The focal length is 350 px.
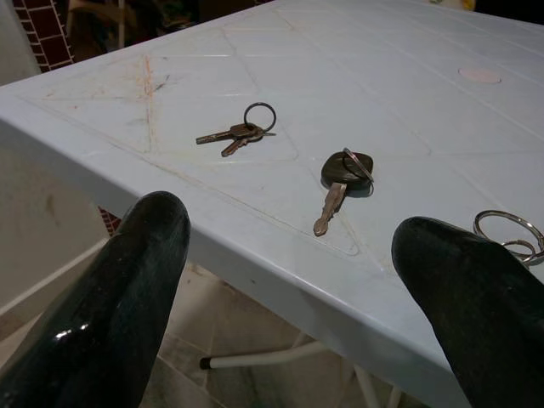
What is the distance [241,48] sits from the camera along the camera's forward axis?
445mm

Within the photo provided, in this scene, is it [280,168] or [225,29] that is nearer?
[280,168]

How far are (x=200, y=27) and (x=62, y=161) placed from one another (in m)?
0.332

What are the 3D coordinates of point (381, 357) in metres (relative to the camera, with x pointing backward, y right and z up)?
(-0.171, 0.052, -0.077)

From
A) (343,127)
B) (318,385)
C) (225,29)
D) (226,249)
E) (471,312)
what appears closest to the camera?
(471,312)

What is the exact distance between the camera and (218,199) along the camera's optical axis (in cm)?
22.6

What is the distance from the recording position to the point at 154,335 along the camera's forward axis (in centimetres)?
7.6

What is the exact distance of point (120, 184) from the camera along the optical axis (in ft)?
0.765

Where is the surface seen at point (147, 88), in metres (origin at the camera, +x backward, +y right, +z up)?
(-0.342, -0.127, 0.113)

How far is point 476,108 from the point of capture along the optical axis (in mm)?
356

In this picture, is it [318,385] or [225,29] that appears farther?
[318,385]

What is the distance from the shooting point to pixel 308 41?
0.485 m

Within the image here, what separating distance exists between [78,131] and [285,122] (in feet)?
0.558

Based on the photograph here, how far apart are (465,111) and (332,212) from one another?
0.734 feet

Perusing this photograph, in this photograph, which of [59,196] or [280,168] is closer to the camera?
[280,168]

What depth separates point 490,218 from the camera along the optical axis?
0.226 metres

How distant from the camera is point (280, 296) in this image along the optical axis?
7.60 inches

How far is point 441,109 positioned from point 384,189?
6.43 inches

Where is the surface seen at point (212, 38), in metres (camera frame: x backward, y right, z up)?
(-0.469, -0.087, 0.222)

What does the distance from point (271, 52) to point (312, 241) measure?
1.055 ft

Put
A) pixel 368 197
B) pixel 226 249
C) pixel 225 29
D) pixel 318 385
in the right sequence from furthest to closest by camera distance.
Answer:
pixel 318 385, pixel 225 29, pixel 368 197, pixel 226 249

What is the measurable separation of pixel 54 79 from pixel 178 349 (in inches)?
28.75

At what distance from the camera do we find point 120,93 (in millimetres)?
332
